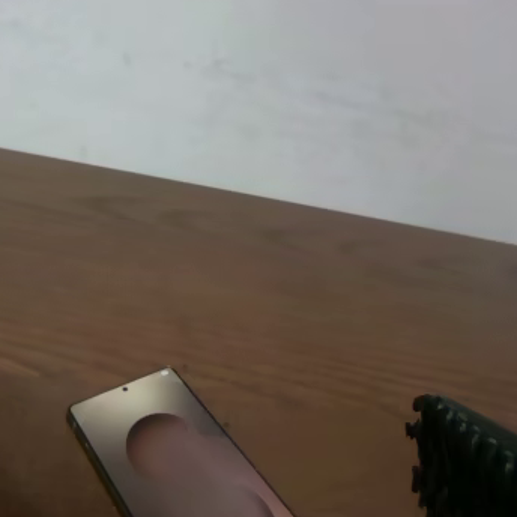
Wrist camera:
<question>Please give the horizontal and the vertical move that line up the jaws with the phone. I need it in inches. Leave out the unit. Count right and down as positive.</question>
<answer>-0.2, 6.0</answer>
<question>How much does the wrist need to advance for the fingertips to be even with the phone? I need it in inches. Leave out the unit.</question>
<answer>4.5</answer>
